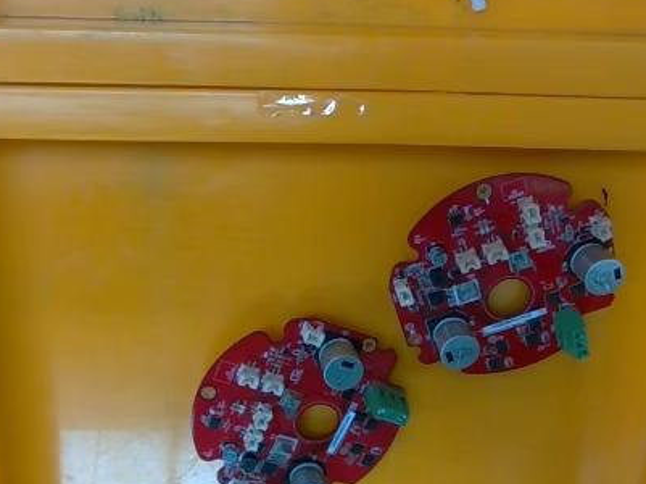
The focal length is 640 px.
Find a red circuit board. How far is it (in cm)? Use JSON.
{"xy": [532, 229], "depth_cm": 24.5}
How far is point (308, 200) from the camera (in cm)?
25.5
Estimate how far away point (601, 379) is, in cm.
28.4
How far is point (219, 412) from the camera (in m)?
0.269
